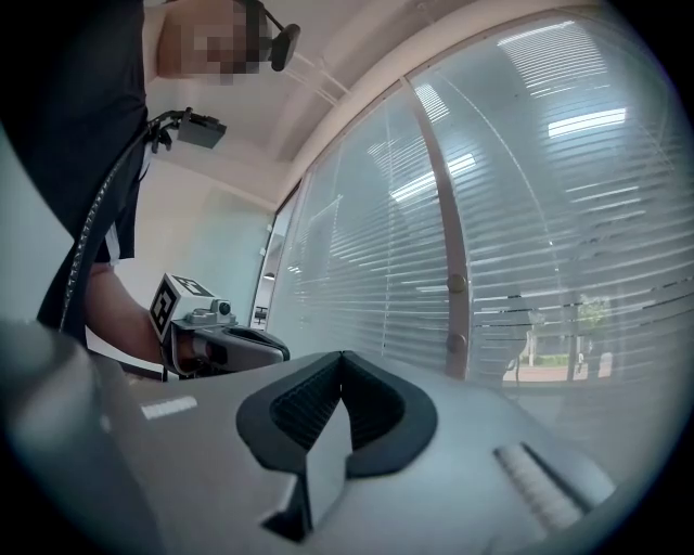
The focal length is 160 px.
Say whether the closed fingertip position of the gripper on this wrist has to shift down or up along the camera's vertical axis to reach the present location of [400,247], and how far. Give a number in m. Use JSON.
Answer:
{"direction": "up", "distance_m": 0.117}

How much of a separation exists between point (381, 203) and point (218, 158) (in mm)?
2613

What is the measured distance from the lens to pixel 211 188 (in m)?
1.579

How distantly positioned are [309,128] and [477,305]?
2.702 meters

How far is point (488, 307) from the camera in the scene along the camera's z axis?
21.1 cm

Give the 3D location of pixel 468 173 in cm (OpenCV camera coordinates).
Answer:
(27.8, -22.1, 28.1)

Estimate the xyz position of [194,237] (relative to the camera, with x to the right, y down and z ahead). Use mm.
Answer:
(-1661, -385, 1420)

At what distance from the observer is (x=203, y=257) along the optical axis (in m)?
1.453

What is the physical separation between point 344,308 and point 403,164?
510mm

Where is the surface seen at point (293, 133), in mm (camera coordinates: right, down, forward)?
(-728, -1974, 1859)

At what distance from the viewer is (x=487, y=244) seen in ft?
0.767

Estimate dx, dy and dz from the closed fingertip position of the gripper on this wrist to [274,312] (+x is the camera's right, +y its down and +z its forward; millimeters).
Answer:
(-421, 193, 841)

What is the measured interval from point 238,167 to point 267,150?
1.875 ft

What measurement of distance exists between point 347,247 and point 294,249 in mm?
514

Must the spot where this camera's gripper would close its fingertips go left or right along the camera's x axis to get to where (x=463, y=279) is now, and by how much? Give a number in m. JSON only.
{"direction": "right", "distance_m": 0.214}

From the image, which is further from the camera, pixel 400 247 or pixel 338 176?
pixel 338 176

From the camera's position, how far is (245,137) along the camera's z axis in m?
1.812

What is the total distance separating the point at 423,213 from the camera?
369 millimetres

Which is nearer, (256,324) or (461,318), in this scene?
(461,318)

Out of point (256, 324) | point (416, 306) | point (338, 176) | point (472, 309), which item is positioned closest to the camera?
point (472, 309)

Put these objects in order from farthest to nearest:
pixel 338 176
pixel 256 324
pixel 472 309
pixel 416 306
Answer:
pixel 256 324
pixel 338 176
pixel 416 306
pixel 472 309

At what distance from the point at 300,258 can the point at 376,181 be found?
54.7 centimetres

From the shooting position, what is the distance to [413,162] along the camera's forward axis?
0.427 m

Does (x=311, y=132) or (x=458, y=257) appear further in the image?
(x=311, y=132)

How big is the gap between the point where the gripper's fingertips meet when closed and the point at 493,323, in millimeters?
260

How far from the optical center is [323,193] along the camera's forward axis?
2.935 feet

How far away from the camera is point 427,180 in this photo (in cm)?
37.3
